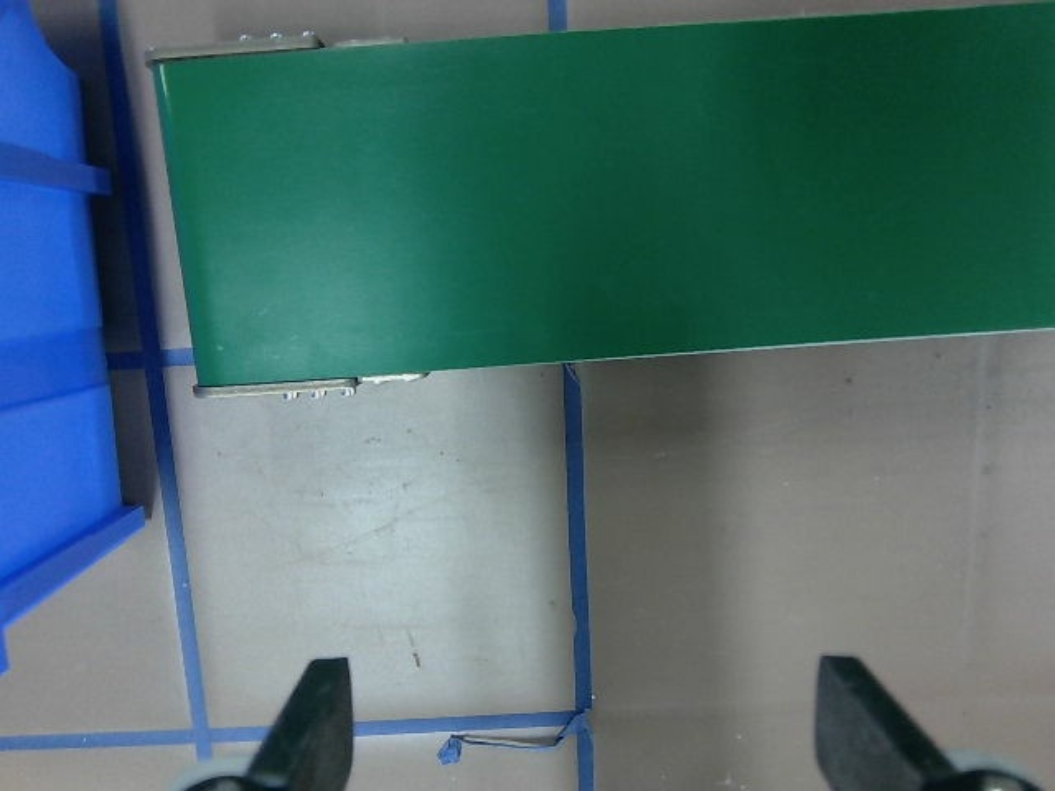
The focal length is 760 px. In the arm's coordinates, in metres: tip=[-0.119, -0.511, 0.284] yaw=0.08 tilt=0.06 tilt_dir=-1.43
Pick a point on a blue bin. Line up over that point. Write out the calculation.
Blue bin: pixel (63, 518)
Going straight down, the gripper lands at: (551, 418)
Gap right in the picture ≈ -0.246 m
Gap up in the picture ≈ -0.035 m
Picture right, in the arm's axes = (cos(yaw), sin(yaw)) = (cos(0.08), sin(0.08)) = (0.997, 0.080)
Picture up, in the arm's axes = (-sin(yaw), cos(yaw)) = (-0.080, 0.997)
Move = gap right × picture right + gap up × picture up = -0.246 × (0.997, 0.080) + (-0.035) × (-0.080, 0.997) = (-0.242, -0.055) m
Target = tip + move = (-0.119, -0.511) + (-0.242, -0.055) = (-0.361, -0.566) m
Length of the move = √((-0.242)² + (-0.055)²) = 0.248 m
Lined up to begin with (within 0.02 m)? 0.248 ≥ 0.02, so no
